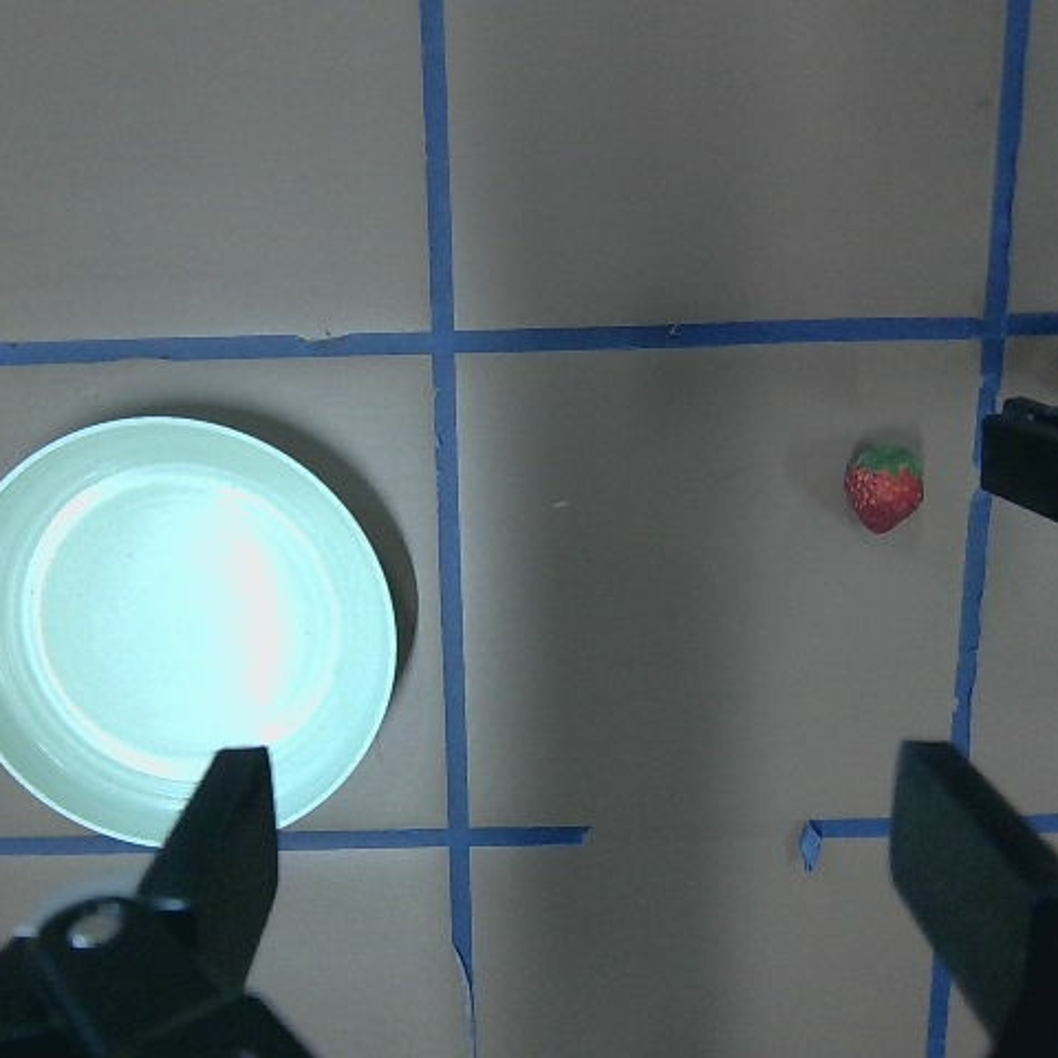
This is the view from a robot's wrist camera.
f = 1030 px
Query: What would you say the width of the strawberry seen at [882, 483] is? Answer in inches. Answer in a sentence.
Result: The span of the strawberry seen at [882, 483] from edge to edge is 1.2 in.
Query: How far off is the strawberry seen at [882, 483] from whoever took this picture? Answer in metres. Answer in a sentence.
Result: Looking through the camera, the strawberry seen at [882, 483] is about 0.431 m away.
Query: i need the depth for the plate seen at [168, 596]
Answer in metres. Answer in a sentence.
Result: From where the picture was taken, the plate seen at [168, 596] is about 0.466 m away.
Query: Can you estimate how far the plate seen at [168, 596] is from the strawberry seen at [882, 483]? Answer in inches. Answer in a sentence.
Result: The direct distance between the strawberry seen at [882, 483] and the plate seen at [168, 596] works out to 12.4 in.
